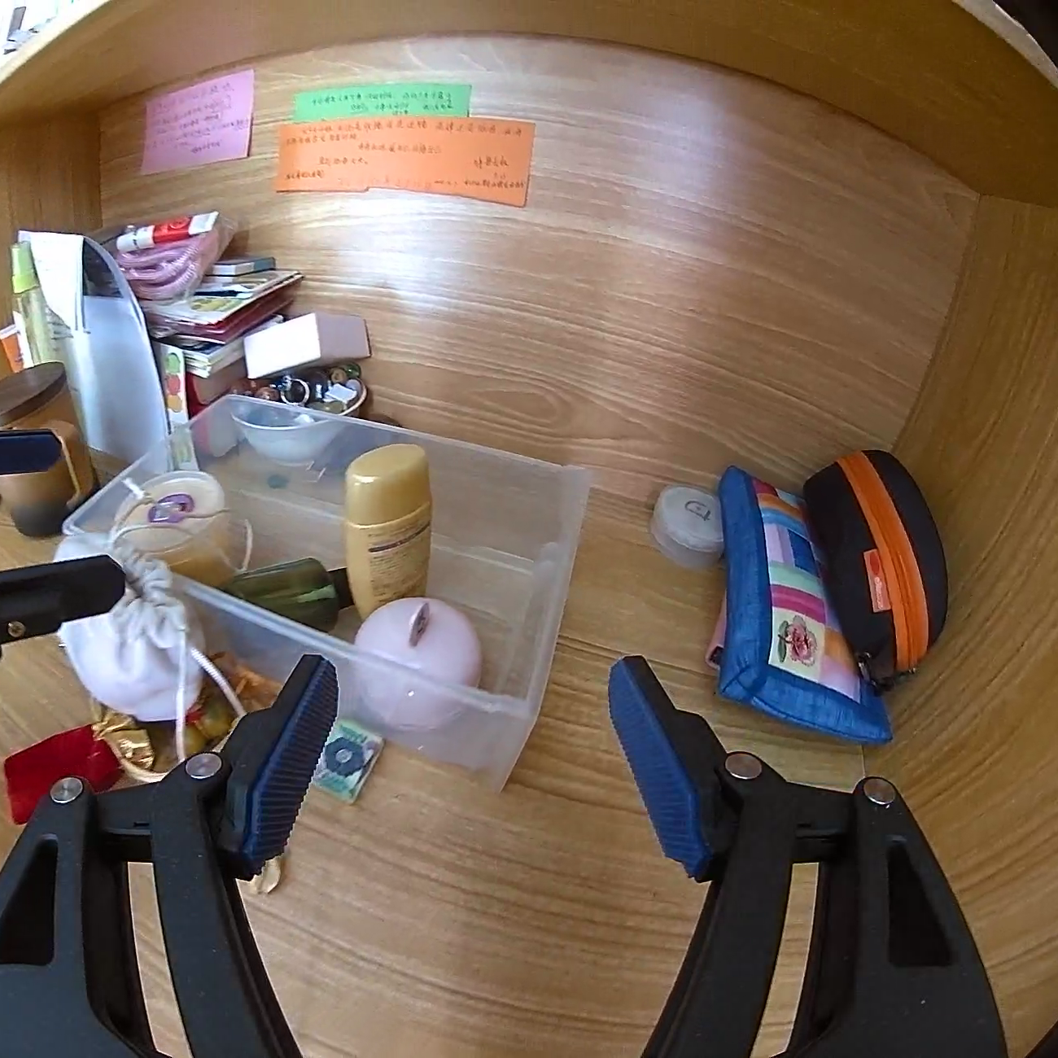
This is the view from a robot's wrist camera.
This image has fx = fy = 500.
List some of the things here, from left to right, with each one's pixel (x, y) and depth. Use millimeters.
- white drawstring pouch: [140, 658]; 166 mm
- dark green bottle: [303, 591]; 241 mm
- gold bottle: [387, 502]; 213 mm
- pink round container: [432, 638]; 221 mm
- orange paper note: [484, 159]; 267 mm
- clear plastic bin: [506, 526]; 316 mm
- small round clear container: [686, 523]; 338 mm
- blue patchwork pouch: [784, 654]; 216 mm
- black orange zipper case: [876, 533]; 209 mm

